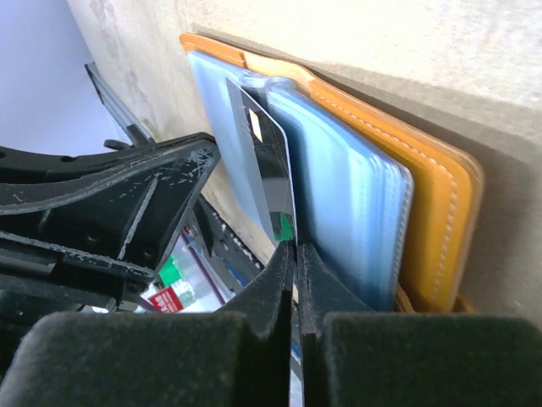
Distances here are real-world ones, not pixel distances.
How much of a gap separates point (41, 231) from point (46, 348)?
7.03 inches

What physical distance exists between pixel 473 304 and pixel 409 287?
21 millimetres

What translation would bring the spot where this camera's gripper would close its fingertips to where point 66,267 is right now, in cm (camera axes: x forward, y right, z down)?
(4.9, -11.6, 1.6)

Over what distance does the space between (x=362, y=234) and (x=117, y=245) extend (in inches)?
6.14

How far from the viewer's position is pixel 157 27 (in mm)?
222

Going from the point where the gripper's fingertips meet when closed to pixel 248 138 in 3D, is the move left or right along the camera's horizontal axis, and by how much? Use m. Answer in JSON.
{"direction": "left", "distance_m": 0.019}

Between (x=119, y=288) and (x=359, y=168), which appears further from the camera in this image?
(x=119, y=288)

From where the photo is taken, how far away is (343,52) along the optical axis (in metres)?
0.097

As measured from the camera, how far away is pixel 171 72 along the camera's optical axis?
23.9 centimetres

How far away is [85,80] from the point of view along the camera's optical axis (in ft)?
1.969

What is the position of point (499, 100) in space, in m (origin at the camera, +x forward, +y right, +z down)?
(0.066, 0.043, -0.020)

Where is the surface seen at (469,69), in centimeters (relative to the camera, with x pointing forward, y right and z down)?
(6.9, 3.9, -2.6)

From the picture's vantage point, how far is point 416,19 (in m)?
0.074

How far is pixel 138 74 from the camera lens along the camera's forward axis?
0.326 m

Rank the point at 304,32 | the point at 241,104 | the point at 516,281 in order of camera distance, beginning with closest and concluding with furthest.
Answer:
the point at 516,281 → the point at 304,32 → the point at 241,104

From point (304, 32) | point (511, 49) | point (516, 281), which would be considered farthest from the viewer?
point (304, 32)

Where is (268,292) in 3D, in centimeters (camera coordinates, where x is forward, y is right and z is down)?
(9.0, 0.0, 2.2)

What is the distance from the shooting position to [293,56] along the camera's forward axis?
11.7 cm

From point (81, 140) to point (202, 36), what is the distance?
555 mm

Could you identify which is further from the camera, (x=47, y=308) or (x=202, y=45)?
(x=47, y=308)

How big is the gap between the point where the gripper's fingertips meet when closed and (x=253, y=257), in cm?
13.8

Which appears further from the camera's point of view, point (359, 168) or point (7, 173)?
point (7, 173)

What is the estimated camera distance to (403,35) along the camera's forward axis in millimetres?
79

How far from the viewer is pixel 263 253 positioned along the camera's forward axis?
10.13 inches

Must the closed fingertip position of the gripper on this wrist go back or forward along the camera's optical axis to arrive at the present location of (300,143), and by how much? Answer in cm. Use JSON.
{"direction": "back", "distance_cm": 3.8}

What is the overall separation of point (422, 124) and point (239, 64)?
7.9 centimetres

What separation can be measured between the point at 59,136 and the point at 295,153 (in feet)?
2.046
